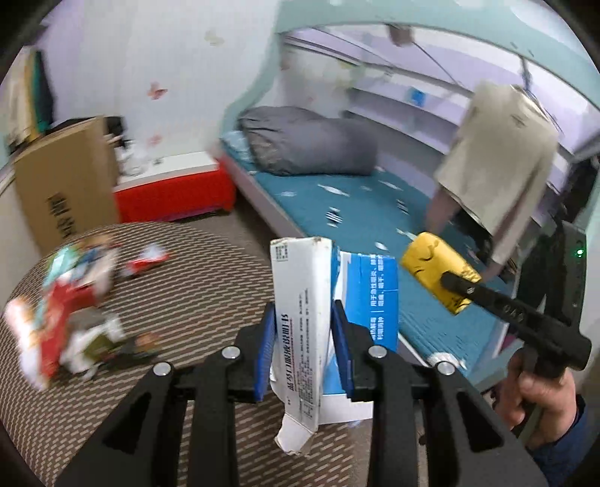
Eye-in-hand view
1. Which sits further from the lens, the desk at (195,284) or point (214,233)?
point (214,233)
2. Estimate how far from the lens point (331,306) is. [centimetres]
10.6
3. the depth at point (147,163)? [centimetres]
120.1
